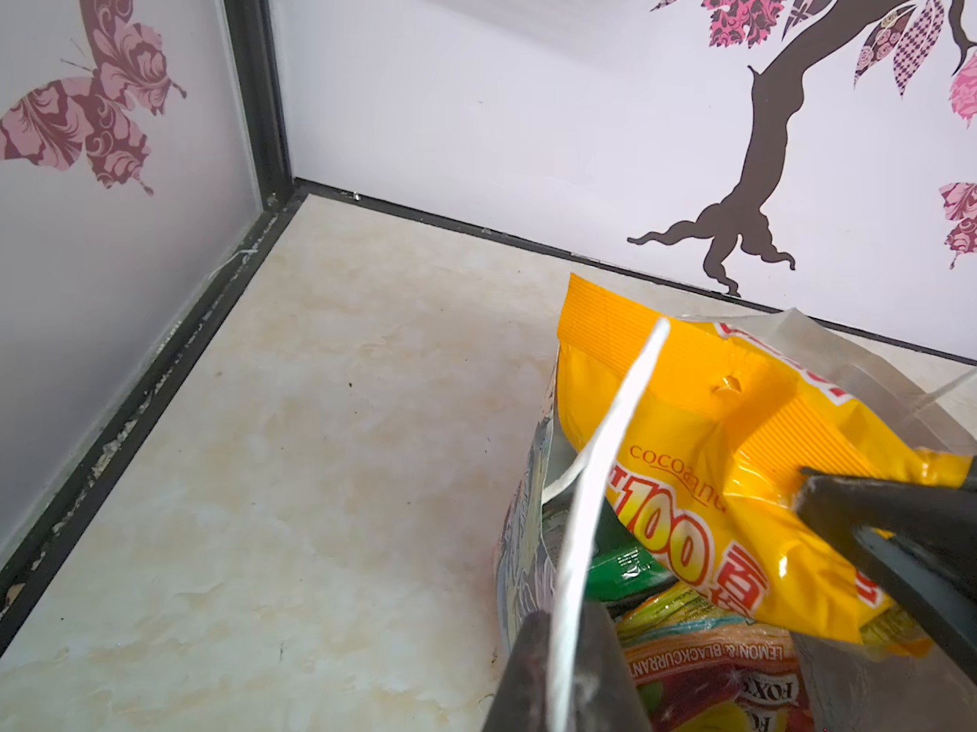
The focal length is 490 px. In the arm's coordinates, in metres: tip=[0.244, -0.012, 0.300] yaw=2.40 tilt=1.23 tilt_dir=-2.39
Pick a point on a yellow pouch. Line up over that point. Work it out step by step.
Yellow pouch: at (687, 428)
Spot straight below the gripper: (556, 642)
Error right in the picture ~ 0.048 m
Error up in the picture ~ 0.066 m
Picture right, in the arm's axes = (cos(yaw), sin(yaw)) = (cos(2.40), sin(2.40)) = (-0.737, 0.675)
Picture up, in the arm's axes = (-sin(yaw), cos(yaw)) = (-0.675, -0.737)
Move = error right * picture right + error up * picture up = 0.048 * (-0.737, 0.675) + 0.066 * (-0.675, -0.737) = (-0.080, -0.016) m
Goal = tip + move = (0.244, -0.012) + (-0.080, -0.016) = (0.164, -0.028) m
Distance to move = sqrt((-0.080)**2 + (-0.016)**2) = 0.082 m
Lined up already (within 0.02 m)? 0.082 >= 0.02, so no
